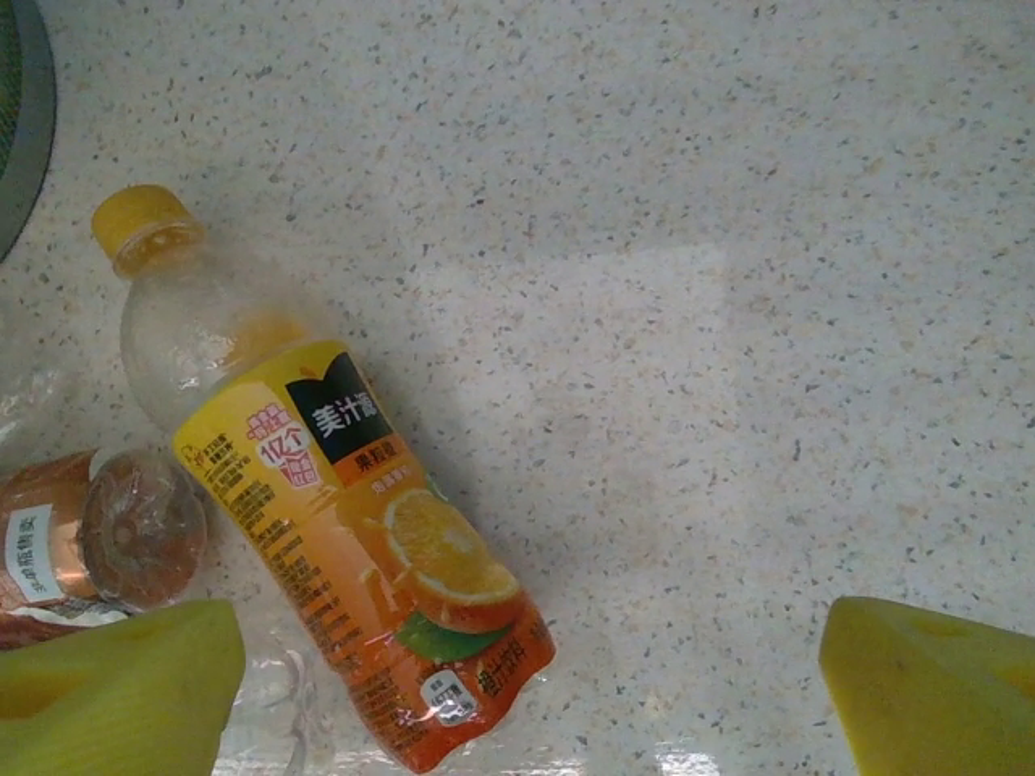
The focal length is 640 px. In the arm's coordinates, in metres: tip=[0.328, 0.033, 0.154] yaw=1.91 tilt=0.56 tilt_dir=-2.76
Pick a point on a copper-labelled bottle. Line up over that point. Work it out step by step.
Copper-labelled bottle: at (83, 544)
Where the gripper would land: (539, 525)
Gap right in the picture ~ -0.130 m
Gap up in the picture ~ 0.002 m
Picture right, in the arm's axes = (cos(yaw), sin(yaw)) = (cos(1.91), sin(1.91)) = (-0.333, 0.943)
Picture up, in the arm's axes = (-sin(yaw), cos(yaw)) = (-0.943, -0.333)
Move = gap right * picture right + gap up * picture up = -0.130 * (-0.333, 0.943) + 0.002 * (-0.943, -0.333) = (0.041, -0.123) m
New position = tip + move = (0.328, 0.033) + (0.041, -0.123) = (0.369, -0.090) m
Length of the move = sqrt(0.041**2 + (-0.123)**2) = 0.130 m
Lined up already (within 0.02 m)? 0.130 >= 0.02, so no
